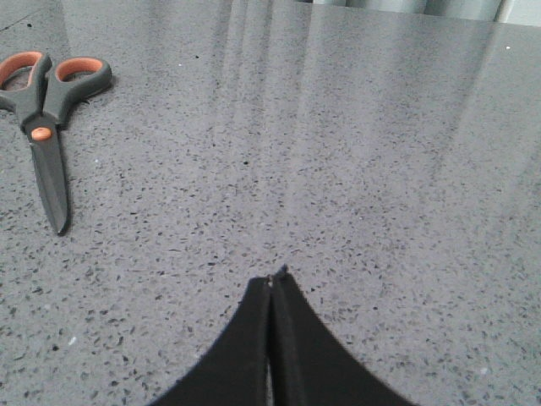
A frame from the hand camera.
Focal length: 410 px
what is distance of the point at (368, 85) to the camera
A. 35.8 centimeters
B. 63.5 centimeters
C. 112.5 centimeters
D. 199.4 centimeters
A
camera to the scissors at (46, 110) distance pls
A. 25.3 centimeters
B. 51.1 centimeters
A
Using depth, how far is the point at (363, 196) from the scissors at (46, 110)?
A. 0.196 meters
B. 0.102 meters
A
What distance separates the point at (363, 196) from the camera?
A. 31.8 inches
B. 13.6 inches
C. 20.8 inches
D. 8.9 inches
D
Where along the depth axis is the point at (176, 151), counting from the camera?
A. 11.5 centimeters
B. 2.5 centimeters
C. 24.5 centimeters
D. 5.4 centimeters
C
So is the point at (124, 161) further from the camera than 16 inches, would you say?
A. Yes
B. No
B
